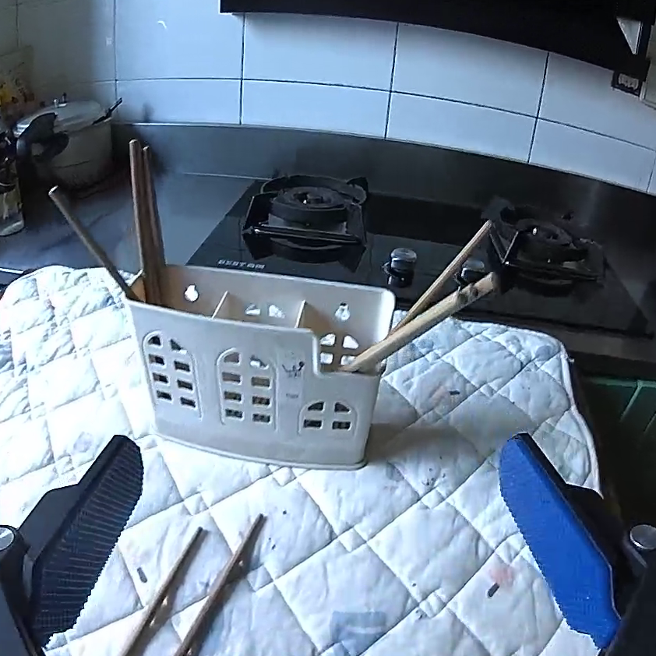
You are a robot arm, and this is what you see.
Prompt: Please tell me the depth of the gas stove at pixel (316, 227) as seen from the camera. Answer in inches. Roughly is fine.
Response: 32 in or so.

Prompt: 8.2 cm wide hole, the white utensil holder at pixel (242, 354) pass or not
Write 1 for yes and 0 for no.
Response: 0

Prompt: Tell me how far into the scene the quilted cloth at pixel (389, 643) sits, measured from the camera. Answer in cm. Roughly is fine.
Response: Maybe 26 cm.

